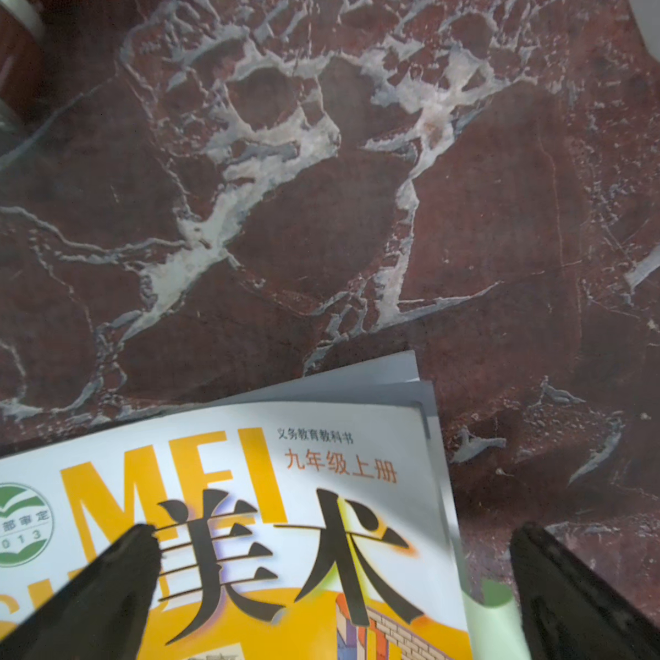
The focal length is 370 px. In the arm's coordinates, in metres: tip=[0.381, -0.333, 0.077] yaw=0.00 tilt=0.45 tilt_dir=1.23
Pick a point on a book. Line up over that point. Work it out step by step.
Book: at (289, 484)
Going straight down, the gripper lands at: (318, 476)
Gap right in the picture ≈ -0.010 m
Gap up in the picture ≈ -0.005 m
Picture right, in the arm's axes = (cos(yaw), sin(yaw)) = (cos(0.00), sin(0.00)) = (1.000, 0.000)
Picture up, in the arm's axes = (-sin(yaw), cos(yaw)) = (0.000, 1.000)
Move = gap right · picture right + gap up · picture up = -0.010 · (1.000, 0.000) + (-0.005) · (0.000, 1.000) = (-0.010, -0.005) m
Target = tip + move = (0.381, -0.333) + (-0.010, -0.005) = (0.371, -0.338) m
Length of the move = √((-0.010)² + (-0.005)²) = 0.011 m
Lined up before moving (within 0.02 m)? 0.011 < 0.02, so yes
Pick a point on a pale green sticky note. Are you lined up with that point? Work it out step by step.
Pale green sticky note: at (494, 620)
Going straight down, the gripper lands at: (318, 476)
Gap right in the picture ≈ 0.047 m
Gap up in the picture ≈ -0.028 m
Picture right, in the arm's axes = (cos(yaw), sin(yaw)) = (cos(0.00), sin(0.00)) = (1.000, 0.000)
Picture up, in the arm's axes = (-sin(yaw), cos(yaw)) = (0.000, 1.000)
Move = gap right · picture right + gap up · picture up = 0.047 · (1.000, 0.000) + (-0.028) · (0.000, 1.000) = (0.047, -0.028) m
Target = tip + move = (0.381, -0.333) + (0.047, -0.028) = (0.428, -0.361) m
Length of the move = √(0.047² + (-0.028)²) = 0.055 m
Lined up (within 0.02 m)? 0.055 ≥ 0.02, so no
